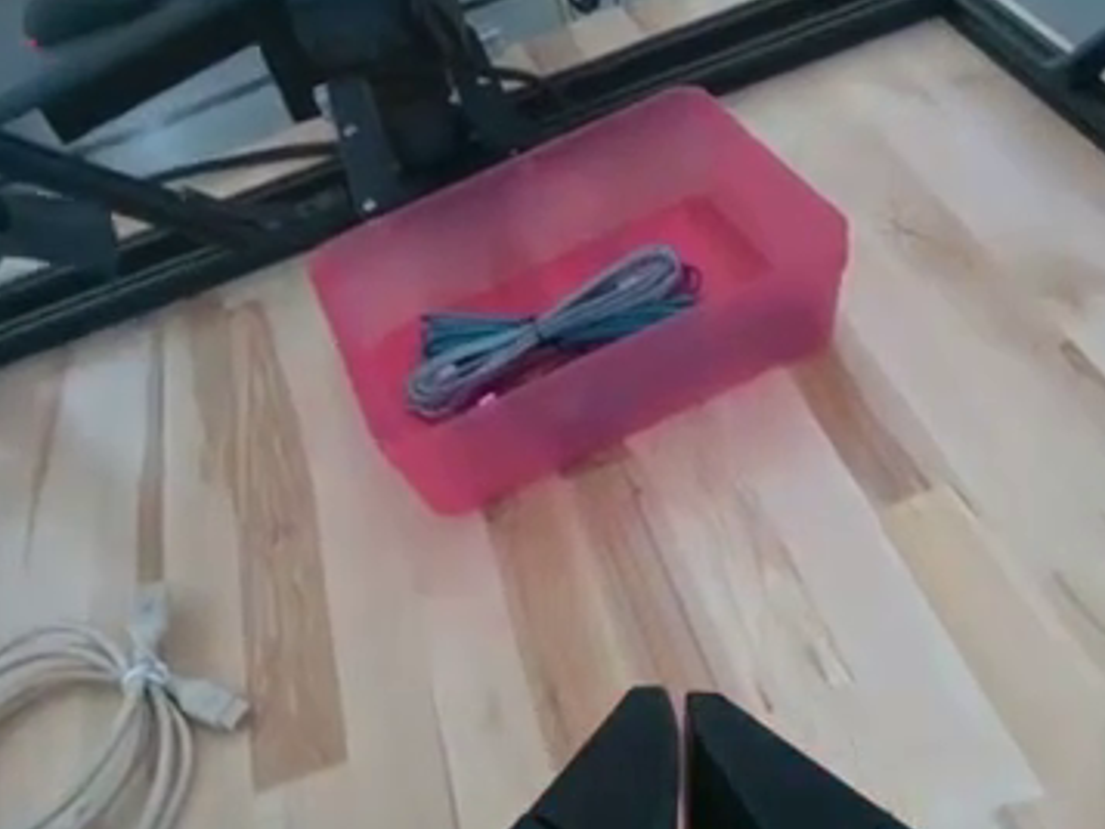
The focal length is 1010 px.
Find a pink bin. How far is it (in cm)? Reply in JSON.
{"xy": [660, 177], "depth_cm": 62.1}
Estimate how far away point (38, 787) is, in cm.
48.0
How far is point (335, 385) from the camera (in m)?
0.611
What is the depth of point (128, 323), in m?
0.703
